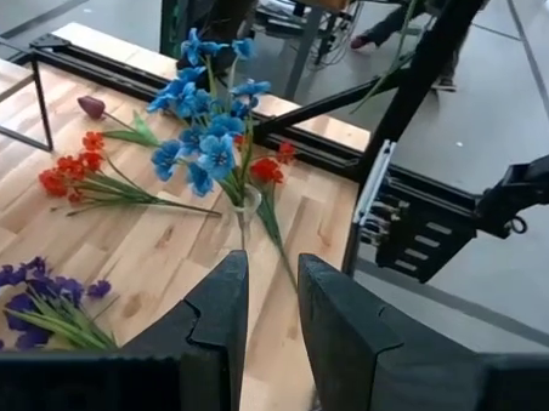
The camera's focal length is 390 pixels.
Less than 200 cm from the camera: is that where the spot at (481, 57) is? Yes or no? no
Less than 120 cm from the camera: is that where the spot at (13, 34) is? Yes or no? no
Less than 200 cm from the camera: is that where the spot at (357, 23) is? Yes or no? no
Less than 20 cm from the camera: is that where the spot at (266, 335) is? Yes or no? no
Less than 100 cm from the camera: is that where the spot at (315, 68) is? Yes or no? no
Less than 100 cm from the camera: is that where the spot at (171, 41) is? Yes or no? no
